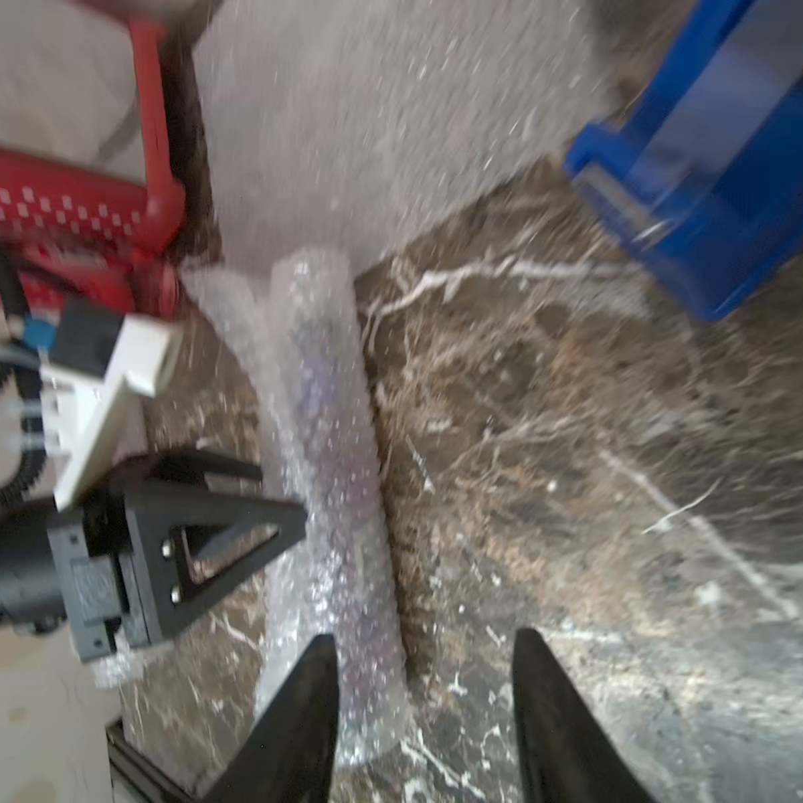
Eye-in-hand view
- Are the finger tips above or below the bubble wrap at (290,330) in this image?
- below
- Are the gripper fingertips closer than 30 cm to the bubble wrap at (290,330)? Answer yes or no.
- yes
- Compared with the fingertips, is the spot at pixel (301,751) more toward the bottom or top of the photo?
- bottom
